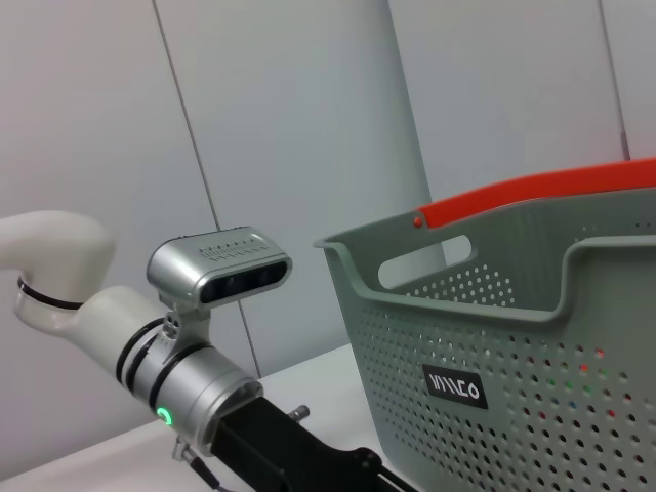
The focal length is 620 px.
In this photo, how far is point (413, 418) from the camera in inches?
17.92

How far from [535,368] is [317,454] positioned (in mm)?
156

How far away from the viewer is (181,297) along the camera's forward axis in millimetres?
436

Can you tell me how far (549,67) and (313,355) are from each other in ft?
1.682

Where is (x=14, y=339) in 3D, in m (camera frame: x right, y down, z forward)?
(-0.394, 0.114, 0.774)

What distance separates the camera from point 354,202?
952 mm

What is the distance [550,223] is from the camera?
0.607 metres

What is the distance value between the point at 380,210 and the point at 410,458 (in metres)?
0.536

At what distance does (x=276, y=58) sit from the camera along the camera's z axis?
0.893 meters

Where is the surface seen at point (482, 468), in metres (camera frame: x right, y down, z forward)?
(0.093, 0.139, 0.392)

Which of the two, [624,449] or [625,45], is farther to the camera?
[625,45]

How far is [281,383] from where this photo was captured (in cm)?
80.8

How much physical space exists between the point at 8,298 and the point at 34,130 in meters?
0.209

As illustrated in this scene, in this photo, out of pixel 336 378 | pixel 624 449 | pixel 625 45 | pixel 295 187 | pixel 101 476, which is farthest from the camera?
pixel 295 187

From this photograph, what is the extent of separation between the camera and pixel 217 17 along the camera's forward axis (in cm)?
85.7

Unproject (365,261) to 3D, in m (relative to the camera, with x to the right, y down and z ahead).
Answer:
(0.028, 0.013, 0.561)

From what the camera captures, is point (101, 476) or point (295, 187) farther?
point (295, 187)

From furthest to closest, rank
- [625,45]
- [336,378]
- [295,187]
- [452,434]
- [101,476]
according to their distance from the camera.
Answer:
[295,187] > [336,378] > [101,476] > [625,45] > [452,434]

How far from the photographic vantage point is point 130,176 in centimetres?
82.2

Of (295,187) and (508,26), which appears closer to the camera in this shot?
(508,26)

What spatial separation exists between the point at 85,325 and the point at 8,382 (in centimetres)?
35.9

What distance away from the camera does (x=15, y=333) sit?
2.539 feet

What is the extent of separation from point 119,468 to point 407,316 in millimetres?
426
